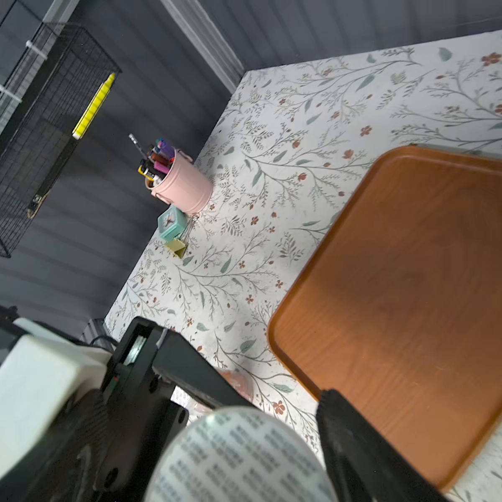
Operator: how far do I still have to push forward to be even with the orange tray seen at (x=463, y=260)
(Unit: centimeters) Tell me briefly.
Robot: Close to 18.7 centimetres.
Operator: Should the TCP slide left or right to align with the orange tray seen at (x=463, y=260)? Tell me briefly.
Robot: Hmm, right.
